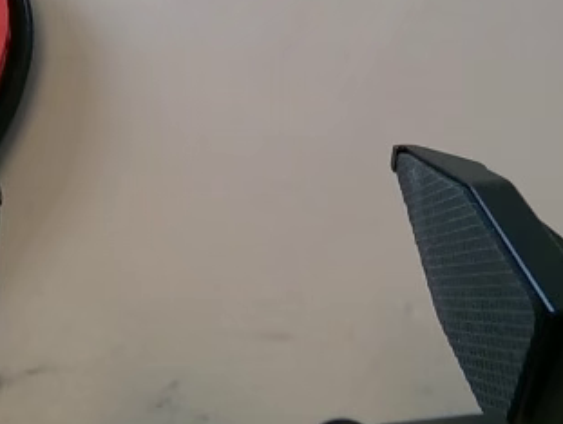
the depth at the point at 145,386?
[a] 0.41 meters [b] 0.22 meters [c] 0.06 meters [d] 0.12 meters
b
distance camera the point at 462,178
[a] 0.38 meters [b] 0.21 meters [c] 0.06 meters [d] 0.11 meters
d
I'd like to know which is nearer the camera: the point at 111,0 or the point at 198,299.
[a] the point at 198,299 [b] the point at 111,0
a
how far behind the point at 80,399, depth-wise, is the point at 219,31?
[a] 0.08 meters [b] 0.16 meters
a
